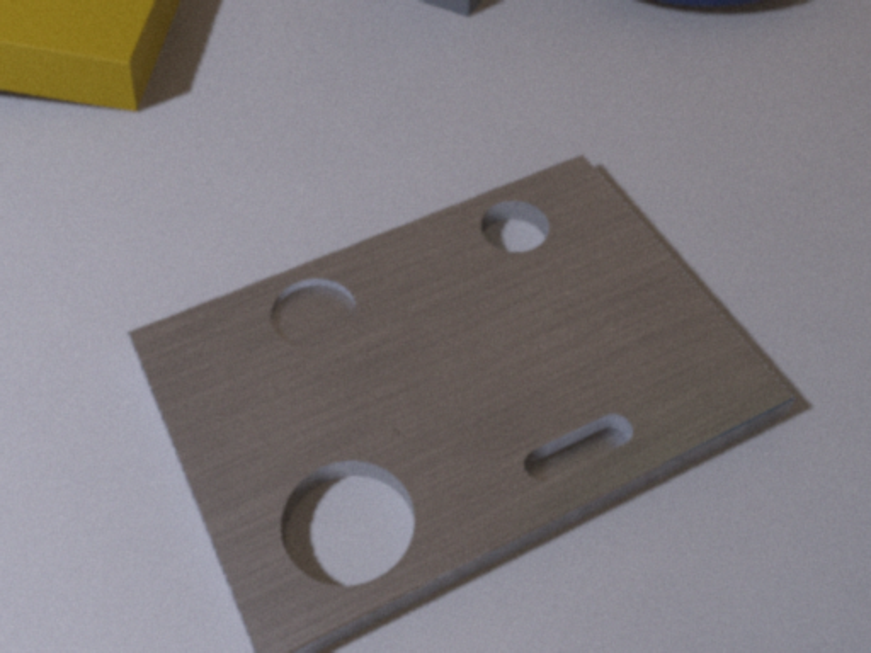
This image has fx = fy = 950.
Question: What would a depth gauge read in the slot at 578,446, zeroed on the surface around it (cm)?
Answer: 0.8 centimeters.

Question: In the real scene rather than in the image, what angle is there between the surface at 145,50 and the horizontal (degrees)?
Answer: 82 deg.

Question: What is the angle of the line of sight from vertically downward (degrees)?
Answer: 36 deg.

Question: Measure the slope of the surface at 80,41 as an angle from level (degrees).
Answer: 9 deg.

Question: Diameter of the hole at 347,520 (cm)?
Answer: 3.5 centimeters.

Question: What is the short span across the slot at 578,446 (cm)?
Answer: 1.0 centimeters.

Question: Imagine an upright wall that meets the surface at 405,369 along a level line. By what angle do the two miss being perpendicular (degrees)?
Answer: 0 deg.

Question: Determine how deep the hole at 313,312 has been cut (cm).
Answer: 0.3 centimeters.

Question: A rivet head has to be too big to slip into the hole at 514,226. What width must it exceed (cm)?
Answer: 2.2 centimeters.

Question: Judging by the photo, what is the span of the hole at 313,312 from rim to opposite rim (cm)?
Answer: 2.6 centimeters.

